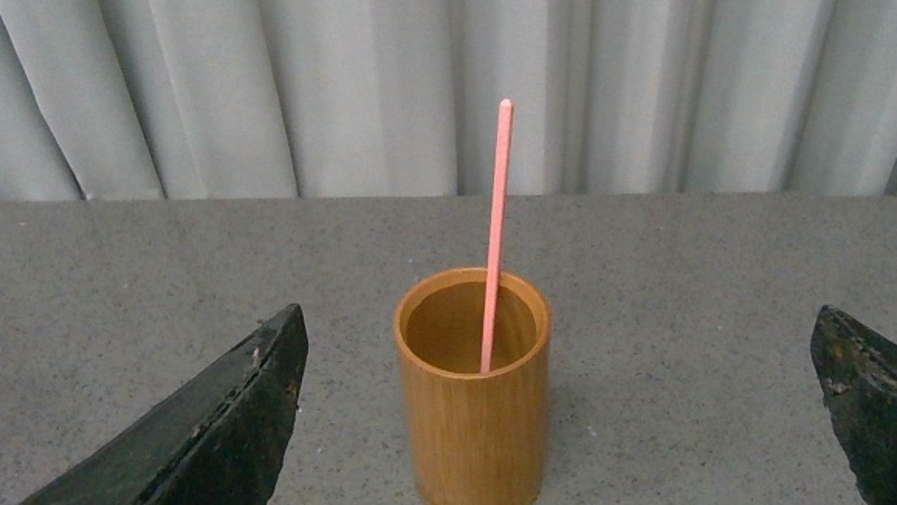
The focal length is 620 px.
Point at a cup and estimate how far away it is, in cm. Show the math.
Location: (476, 423)
Endpoints: (405, 398), (547, 398)
Size in the image = 547 - 405 = 142 px
True size: about 7.4 cm
Depth = focal length * true size / size in the image = 620 * 7.4 / 142 = 32.3 cm
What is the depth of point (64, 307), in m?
0.513
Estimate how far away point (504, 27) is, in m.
0.586
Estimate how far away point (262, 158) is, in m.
0.631
